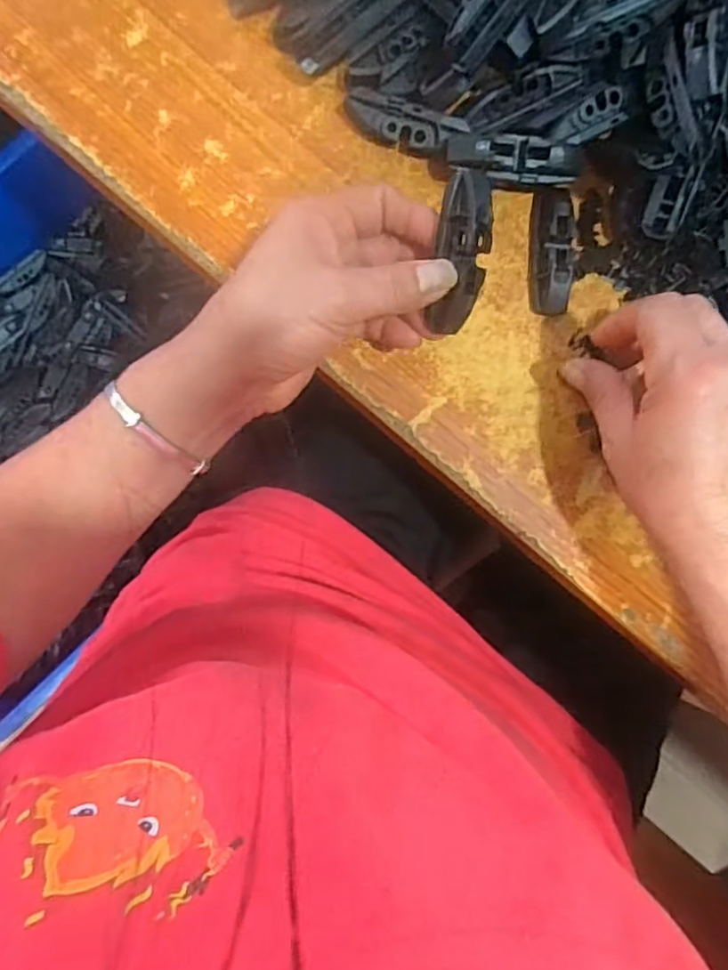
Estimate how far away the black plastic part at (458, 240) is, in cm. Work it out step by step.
Opposite edges: (475, 168), (448, 335)
Physical size ≈ 7.9 cm
Size in pixels = sqrt((475 - 448)^2 + (335 - 168)^2) = 169 px
Focal length ≈ 640 px
Depth = focal length * physical size / size in pixels = 640 * 7.9 / 169 = 29.9 cm
